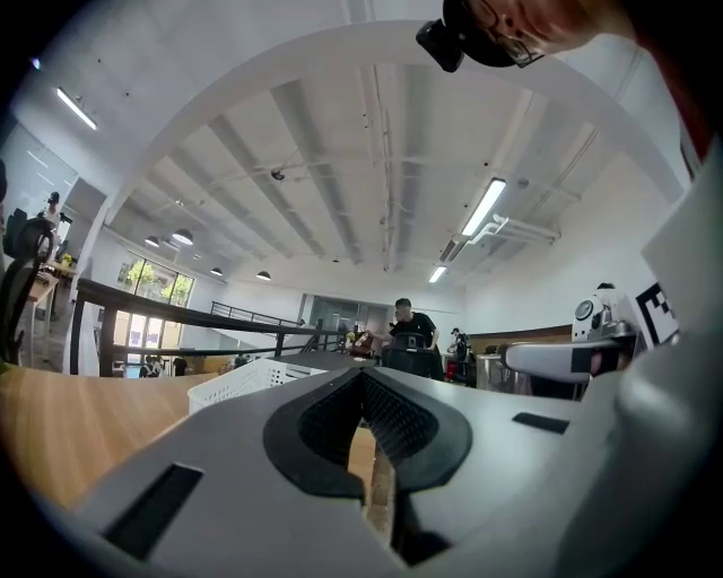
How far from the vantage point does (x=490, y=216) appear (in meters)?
2.344

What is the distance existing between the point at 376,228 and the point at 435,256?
186.1 centimetres

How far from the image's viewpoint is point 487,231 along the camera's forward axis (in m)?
2.140

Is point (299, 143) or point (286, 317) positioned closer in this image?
point (299, 143)

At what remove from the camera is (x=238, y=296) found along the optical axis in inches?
242.27

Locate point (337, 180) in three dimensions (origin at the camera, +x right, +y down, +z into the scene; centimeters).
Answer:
(-41.7, -193.7, 282.2)

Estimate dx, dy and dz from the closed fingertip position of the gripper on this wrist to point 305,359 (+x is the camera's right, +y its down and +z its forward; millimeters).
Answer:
(-563, 697, 1515)

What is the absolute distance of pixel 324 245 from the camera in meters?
5.641

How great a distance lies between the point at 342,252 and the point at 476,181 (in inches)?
178.66

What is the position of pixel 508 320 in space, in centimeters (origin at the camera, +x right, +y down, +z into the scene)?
(332.0, 76.0, 309.0)

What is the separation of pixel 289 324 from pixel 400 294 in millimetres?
4000

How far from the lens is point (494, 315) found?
3.649 m

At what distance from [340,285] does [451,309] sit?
388.7 cm

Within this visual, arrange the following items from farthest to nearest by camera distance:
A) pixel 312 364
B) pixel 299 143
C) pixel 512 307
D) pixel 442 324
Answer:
pixel 442 324 > pixel 512 307 > pixel 299 143 > pixel 312 364

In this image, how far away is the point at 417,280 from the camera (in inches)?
225.35

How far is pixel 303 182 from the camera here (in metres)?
3.017

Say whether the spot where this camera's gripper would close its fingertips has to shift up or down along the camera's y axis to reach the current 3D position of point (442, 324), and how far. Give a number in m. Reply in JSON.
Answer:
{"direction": "down", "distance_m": 1.209}

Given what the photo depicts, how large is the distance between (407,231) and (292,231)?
11.184 feet

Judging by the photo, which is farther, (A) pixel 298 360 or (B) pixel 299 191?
(B) pixel 299 191

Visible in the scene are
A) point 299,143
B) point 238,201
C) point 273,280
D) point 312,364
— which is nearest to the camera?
point 312,364

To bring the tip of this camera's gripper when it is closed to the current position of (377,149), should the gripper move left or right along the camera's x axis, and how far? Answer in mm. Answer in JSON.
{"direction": "right", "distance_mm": 226}

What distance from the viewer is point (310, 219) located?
428.0cm

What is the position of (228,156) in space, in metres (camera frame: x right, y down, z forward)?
(-2.528, -2.507, 2.336)

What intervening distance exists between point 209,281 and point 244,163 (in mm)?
6046

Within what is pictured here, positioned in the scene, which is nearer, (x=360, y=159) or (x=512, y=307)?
(x=360, y=159)

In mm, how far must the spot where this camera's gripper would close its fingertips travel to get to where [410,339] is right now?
1462

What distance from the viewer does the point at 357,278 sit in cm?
600.6
